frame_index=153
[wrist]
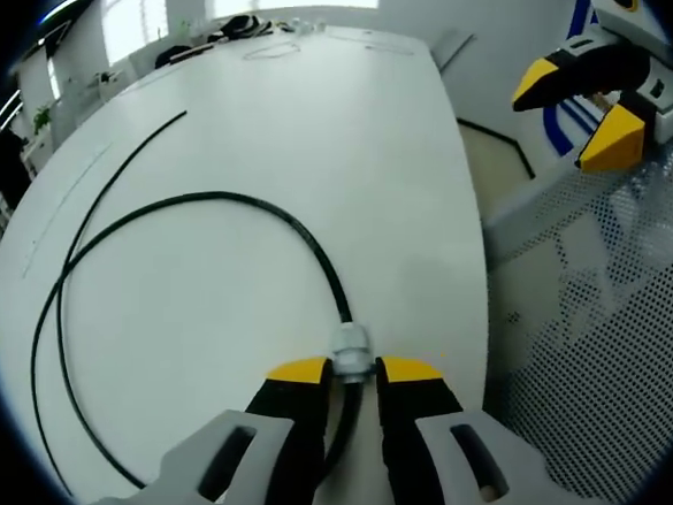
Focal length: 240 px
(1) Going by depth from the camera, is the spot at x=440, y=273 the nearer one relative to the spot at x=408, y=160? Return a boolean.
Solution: true
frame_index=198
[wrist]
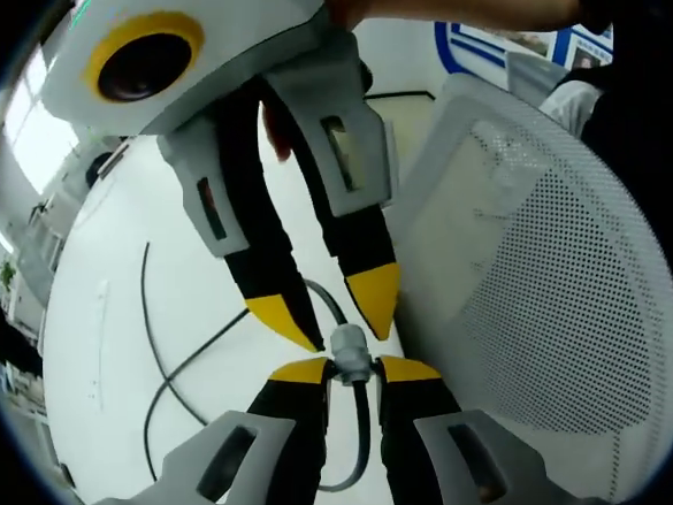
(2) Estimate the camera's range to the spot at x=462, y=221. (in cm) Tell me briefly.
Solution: Looks like 19.9 cm.
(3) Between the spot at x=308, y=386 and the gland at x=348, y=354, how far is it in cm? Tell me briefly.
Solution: roughly 3.3 cm
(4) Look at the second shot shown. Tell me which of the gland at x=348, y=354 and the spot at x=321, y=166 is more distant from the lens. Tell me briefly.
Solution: The gland at x=348, y=354 lies farther out.
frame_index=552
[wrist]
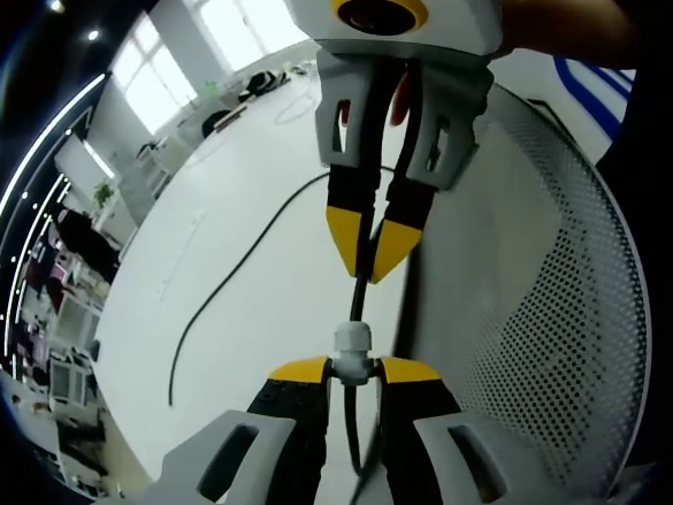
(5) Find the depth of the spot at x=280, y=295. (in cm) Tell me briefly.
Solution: About 37.7 cm from the camera.
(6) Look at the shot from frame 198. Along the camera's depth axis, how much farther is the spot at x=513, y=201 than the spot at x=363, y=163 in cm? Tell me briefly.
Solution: By about 7.6 cm.
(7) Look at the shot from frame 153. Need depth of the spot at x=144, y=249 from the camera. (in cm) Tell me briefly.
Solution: It's 15.5 cm away.
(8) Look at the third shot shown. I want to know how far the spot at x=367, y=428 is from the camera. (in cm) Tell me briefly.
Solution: Depth: 23.0 cm.
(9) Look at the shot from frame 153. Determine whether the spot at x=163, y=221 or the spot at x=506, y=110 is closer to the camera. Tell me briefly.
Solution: Looks like the spot at x=163, y=221.
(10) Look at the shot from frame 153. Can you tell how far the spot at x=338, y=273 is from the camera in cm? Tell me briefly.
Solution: I'd say 15.4 cm.
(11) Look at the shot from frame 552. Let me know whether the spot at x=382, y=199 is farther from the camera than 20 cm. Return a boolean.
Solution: true
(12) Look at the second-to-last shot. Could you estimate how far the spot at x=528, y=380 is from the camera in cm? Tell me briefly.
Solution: Its depth is about 12.4 cm.
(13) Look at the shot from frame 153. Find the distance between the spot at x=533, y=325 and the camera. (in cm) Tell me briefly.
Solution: Maybe 12.1 cm.
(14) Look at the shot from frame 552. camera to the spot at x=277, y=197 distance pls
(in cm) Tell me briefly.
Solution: I'd estimate 52.2 cm.
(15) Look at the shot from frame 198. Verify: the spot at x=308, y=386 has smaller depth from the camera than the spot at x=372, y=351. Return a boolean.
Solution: true
